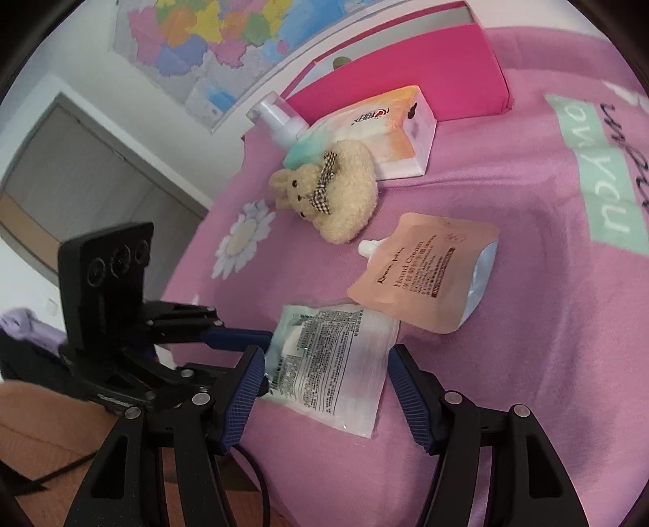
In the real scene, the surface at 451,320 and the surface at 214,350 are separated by 22.4 centimeters, point to point.
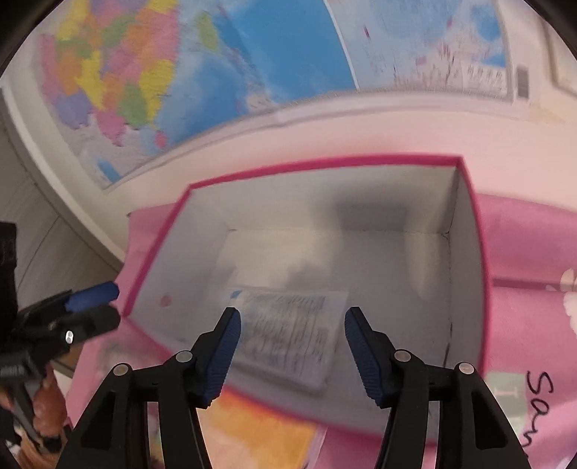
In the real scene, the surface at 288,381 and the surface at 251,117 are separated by 24.4 centimeters, point to point.
